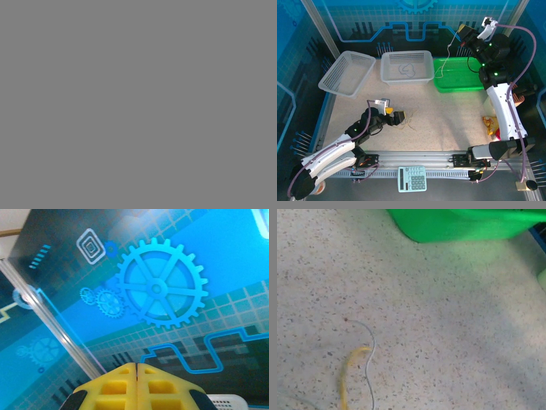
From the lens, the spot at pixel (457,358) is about 36.5 centimeters away.
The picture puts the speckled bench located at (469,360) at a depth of 37.4 centimeters.
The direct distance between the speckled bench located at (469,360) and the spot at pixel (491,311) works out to 11.2 centimeters.
